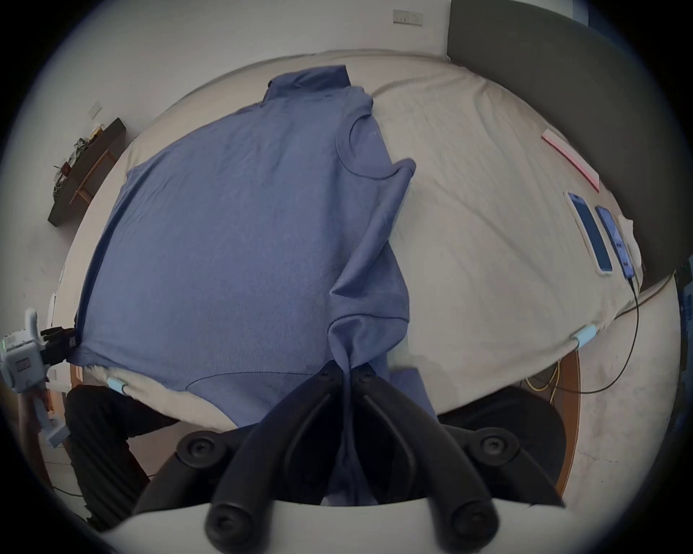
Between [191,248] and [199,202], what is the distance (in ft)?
0.232

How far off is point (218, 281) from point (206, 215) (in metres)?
0.096

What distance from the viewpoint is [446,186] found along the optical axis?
19.8 cm

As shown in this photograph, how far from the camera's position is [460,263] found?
6.49 inches

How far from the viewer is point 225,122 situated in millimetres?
283

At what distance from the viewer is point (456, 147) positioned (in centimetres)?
22.7

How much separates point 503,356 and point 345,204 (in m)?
0.200

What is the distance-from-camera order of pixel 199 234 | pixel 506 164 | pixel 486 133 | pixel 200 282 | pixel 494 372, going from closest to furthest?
1. pixel 494 372
2. pixel 200 282
3. pixel 199 234
4. pixel 506 164
5. pixel 486 133

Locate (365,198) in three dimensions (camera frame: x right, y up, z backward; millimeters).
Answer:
(19, 77, -190)

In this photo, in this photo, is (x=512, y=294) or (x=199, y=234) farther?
(x=199, y=234)

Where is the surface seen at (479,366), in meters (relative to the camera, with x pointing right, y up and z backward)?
(0.108, -0.072, -0.133)

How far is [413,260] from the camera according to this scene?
16.8cm

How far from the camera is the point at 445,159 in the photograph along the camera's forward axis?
0.216 meters

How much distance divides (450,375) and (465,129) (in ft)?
1.198

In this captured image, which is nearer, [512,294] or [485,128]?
[512,294]

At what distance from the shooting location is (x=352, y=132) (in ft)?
0.735

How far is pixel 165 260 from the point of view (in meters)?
0.185

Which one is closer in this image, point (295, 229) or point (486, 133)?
point (295, 229)

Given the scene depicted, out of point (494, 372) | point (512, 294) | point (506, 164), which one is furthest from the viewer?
point (506, 164)

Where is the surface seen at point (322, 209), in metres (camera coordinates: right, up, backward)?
(-0.022, 0.063, -0.183)

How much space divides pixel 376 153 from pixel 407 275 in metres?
0.151

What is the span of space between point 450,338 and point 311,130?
0.978 ft

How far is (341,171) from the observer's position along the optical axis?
0.204 meters
